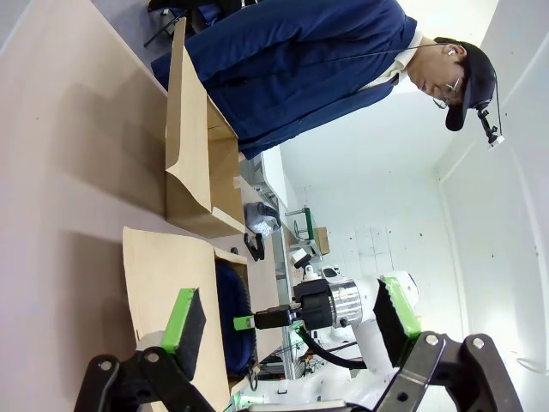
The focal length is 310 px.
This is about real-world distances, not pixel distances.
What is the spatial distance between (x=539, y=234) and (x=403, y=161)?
2159mm

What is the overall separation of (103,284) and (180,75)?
26.5 cm

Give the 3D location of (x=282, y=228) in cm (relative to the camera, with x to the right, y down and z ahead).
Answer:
(6.1, 13.0, 224.8)

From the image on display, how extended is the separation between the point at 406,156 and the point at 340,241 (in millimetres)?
1404

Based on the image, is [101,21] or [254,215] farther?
[254,215]

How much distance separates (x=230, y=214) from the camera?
0.68 m

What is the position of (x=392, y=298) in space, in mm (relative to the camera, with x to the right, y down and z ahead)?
(50, 37, 123)

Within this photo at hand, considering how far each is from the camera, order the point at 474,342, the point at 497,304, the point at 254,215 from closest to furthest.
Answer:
the point at 474,342
the point at 254,215
the point at 497,304

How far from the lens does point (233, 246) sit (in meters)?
0.81

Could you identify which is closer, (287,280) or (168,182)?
(168,182)

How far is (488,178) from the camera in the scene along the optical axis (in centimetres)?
261.2

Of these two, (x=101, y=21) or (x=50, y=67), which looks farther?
(x=101, y=21)

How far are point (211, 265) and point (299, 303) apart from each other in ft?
0.59

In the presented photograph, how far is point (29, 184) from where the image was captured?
242 mm

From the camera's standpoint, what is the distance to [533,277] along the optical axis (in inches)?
76.88

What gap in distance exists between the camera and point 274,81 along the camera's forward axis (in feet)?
2.20

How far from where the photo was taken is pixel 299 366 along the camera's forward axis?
7.215ft

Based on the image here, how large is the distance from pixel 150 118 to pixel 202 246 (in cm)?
24.6

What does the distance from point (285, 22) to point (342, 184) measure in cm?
383.7

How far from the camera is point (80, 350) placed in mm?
264

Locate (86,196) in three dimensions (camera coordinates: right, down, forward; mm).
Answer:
(-225, -17, 326)

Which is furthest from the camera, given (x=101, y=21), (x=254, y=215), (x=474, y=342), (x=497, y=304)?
(x=497, y=304)

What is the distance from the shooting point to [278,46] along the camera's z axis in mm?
612
